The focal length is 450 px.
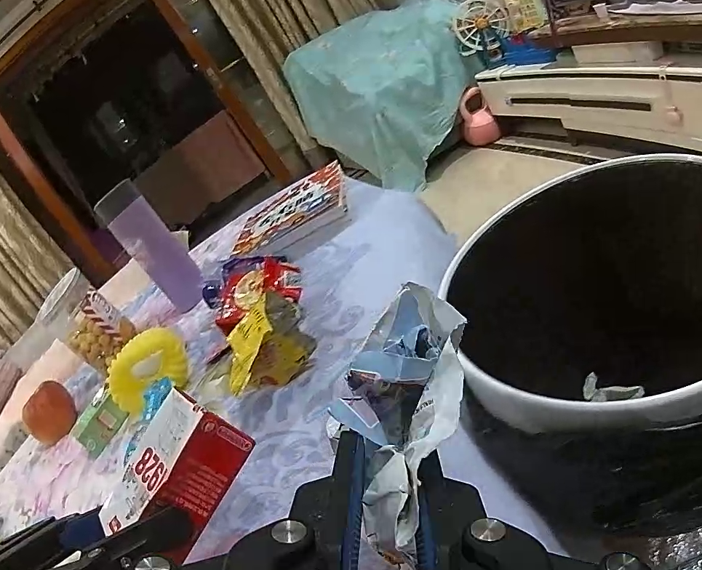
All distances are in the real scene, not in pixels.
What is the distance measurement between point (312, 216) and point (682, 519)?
0.446 metres

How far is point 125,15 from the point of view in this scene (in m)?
2.696

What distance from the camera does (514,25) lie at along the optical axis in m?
1.521

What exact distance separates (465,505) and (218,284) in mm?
409

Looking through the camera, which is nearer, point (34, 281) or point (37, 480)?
point (37, 480)

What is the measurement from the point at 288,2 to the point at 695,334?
2.840 meters

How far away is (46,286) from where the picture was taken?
2.402m

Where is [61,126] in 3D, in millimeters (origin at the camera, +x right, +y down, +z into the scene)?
(-2357, -1344, 2925)

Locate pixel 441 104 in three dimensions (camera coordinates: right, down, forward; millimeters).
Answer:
(386, -803, 1833)

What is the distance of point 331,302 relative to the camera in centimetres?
35.8

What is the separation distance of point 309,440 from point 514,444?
12.7 centimetres

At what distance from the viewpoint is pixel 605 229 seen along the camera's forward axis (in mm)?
276

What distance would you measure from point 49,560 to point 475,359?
25.8 cm

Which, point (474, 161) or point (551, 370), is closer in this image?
point (551, 370)

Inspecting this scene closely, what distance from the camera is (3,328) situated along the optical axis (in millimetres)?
2356

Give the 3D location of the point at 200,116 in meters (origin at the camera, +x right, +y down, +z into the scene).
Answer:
(-1.236, -1.391, 3.343)

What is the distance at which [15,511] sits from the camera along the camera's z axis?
0.427m

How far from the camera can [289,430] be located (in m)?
0.270

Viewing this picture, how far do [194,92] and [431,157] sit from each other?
225.7cm

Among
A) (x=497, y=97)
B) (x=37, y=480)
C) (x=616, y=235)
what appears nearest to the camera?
(x=616, y=235)

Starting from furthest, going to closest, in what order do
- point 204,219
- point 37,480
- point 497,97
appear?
1. point 204,219
2. point 497,97
3. point 37,480

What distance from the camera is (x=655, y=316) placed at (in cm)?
28.3

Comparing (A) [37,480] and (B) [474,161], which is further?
(B) [474,161]
